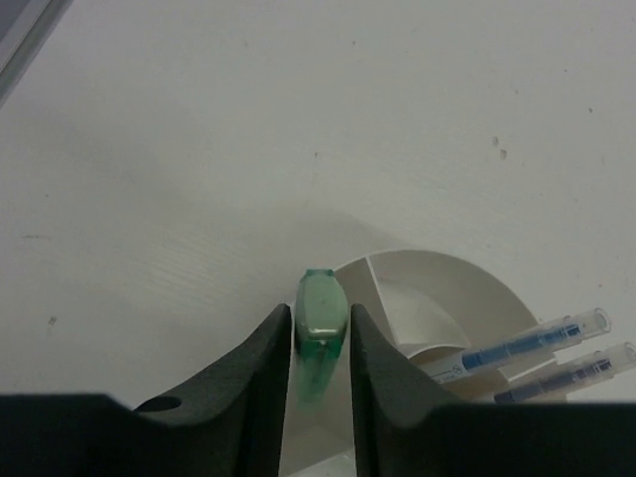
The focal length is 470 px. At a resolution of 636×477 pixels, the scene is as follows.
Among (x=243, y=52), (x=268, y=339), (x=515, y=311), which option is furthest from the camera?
(x=243, y=52)

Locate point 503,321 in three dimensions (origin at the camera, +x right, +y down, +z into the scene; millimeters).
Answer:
(92, 41, 224)

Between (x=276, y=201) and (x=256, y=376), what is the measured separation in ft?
0.71

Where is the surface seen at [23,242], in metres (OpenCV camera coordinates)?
(-0.164, 0.002, 0.265)

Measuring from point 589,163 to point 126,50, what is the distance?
0.35 m

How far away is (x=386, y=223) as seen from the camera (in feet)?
1.02

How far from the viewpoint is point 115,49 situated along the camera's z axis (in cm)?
30.3

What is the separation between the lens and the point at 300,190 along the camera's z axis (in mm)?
304

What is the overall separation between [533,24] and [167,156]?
31.3 centimetres

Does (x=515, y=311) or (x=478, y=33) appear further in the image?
(x=478, y=33)

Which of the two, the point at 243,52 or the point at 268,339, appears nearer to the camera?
the point at 268,339

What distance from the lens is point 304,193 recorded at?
0.30 metres

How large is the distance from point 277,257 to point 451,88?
18.6cm

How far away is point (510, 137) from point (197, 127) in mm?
228

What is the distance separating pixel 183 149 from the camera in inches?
11.63

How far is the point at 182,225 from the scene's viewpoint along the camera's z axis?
284 millimetres

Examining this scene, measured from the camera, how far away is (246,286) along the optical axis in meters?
0.28

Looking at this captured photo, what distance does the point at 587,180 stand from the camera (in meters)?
0.35

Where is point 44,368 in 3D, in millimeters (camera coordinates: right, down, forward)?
(-147, 70, 251)

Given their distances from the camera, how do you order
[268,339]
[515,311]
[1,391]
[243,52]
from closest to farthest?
[268,339], [515,311], [1,391], [243,52]

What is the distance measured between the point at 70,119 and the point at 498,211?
287 mm

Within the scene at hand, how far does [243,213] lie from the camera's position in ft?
0.96

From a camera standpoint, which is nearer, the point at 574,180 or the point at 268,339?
the point at 268,339
